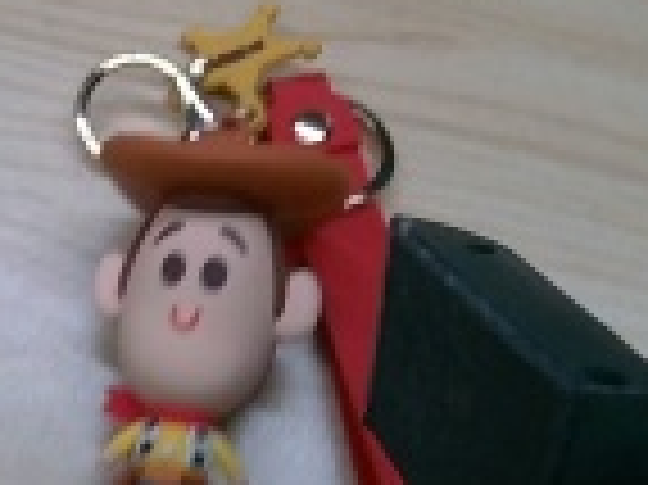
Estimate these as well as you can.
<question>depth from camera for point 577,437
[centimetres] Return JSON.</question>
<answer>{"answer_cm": 8.0}</answer>
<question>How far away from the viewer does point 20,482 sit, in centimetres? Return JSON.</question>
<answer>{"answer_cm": 15.0}</answer>
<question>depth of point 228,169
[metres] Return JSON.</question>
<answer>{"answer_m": 0.152}</answer>
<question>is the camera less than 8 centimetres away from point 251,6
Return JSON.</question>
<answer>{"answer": false}</answer>
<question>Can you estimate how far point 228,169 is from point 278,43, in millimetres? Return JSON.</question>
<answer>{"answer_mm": 55}</answer>
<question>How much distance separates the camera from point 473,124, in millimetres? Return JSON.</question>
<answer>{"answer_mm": 203}</answer>
